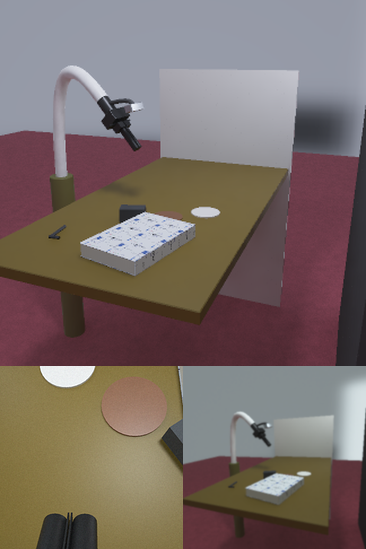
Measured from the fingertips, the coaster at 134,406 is 24.1 centimeters away.
